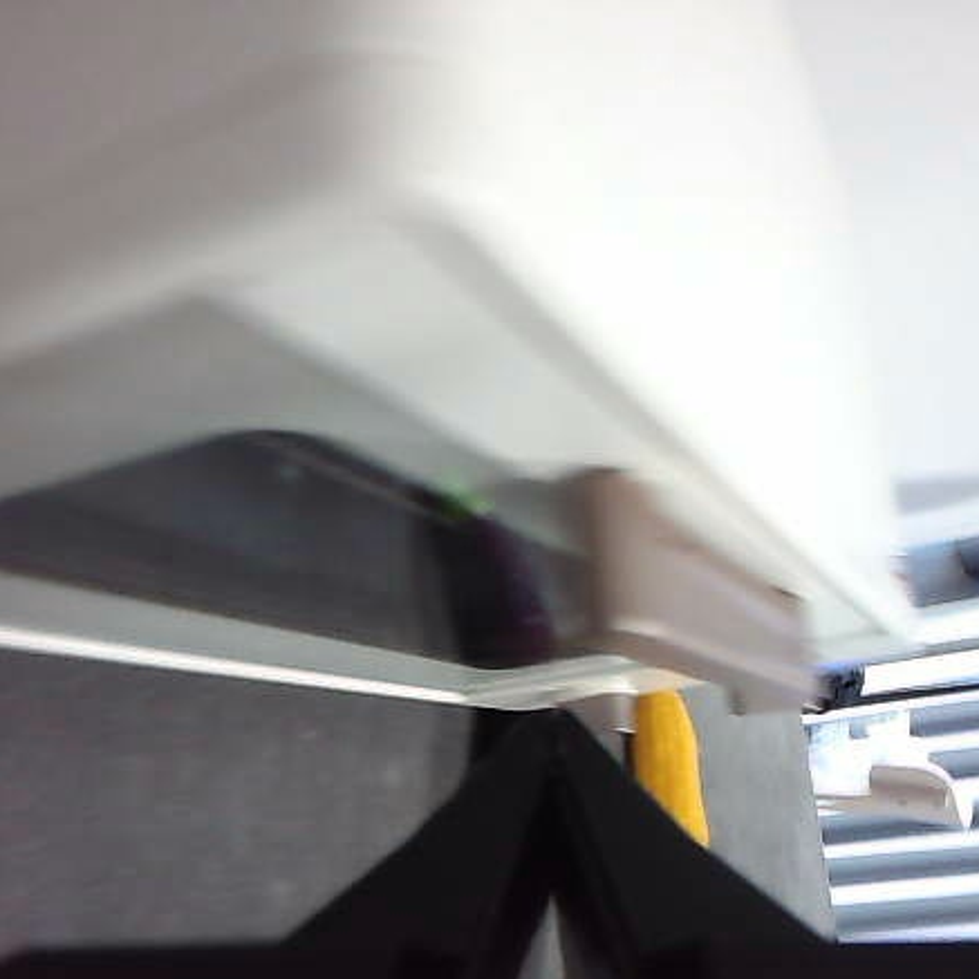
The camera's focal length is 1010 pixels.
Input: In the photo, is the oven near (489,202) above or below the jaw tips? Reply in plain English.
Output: The oven near (489,202) appears above the jaw tips in the photo.
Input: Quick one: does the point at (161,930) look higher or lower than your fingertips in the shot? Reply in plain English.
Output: In the shot, the point at (161,930) appears lower than the fingertips.
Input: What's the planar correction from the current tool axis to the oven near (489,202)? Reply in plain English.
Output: Slide 1 cm to the left and 7 cm up.
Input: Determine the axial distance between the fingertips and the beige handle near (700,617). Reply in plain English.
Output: 6 cm ahead.
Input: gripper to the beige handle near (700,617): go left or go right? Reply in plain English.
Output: Going by the photo, right.
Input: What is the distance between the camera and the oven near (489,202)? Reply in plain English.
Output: 10 cm, roughly.
